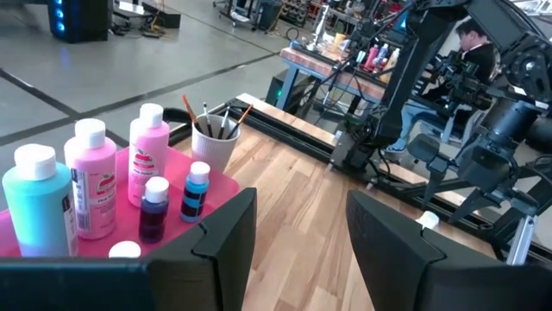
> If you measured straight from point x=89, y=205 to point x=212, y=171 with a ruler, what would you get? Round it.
Approximately 0.17m
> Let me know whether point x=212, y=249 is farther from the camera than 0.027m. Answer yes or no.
Yes
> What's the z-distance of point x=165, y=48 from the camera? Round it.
Approximately 3.55m
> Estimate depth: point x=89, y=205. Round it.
Approximately 0.33m
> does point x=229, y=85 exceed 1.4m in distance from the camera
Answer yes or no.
Yes
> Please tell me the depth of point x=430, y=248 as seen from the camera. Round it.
Approximately 0.06m
